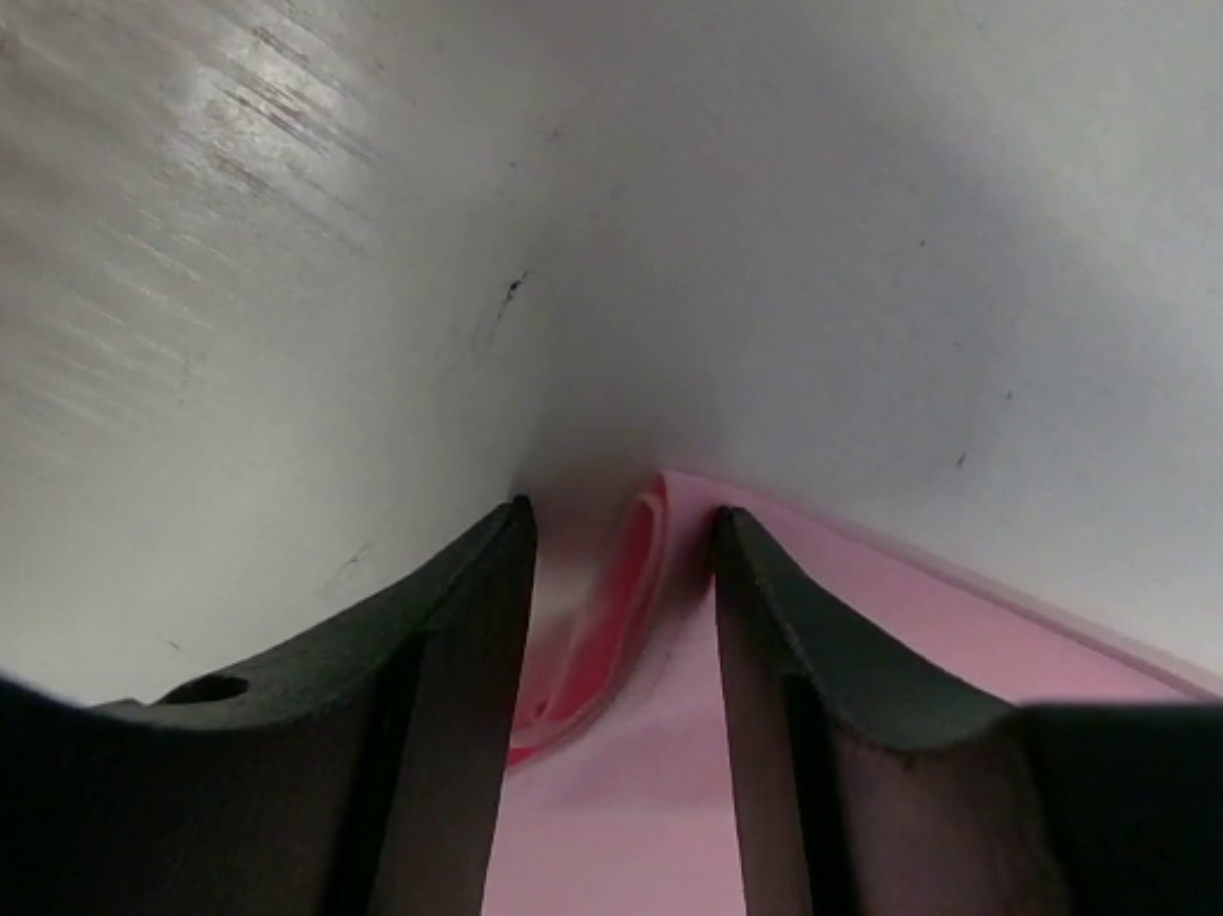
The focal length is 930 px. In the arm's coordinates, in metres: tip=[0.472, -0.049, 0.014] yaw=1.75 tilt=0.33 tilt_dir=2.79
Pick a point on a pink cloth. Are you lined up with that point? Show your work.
Pink cloth: at (617, 862)
Going straight down, the gripper lands at: (619, 518)
Offset right in the picture ≈ -0.003 m
Offset up in the picture ≈ -0.104 m
Picture right, in the arm's axes = (cos(yaw), sin(yaw)) = (cos(1.75), sin(1.75)) = (-0.178, 0.984)
Picture up, in the arm's axes = (-sin(yaw), cos(yaw)) = (-0.984, -0.178)
Move = offset right · picture right + offset up · picture up = -0.003 · (-0.178, 0.984) + (-0.104) · (-0.984, -0.178) = (0.103, 0.016) m
Target = tip + move = (0.472, -0.049) + (0.103, 0.016) = (0.575, -0.033) m
Length of the move = √(0.103² + 0.016²) = 0.104 m
Lined up (within 0.02 m)? 0.104 ≥ 0.02, so no
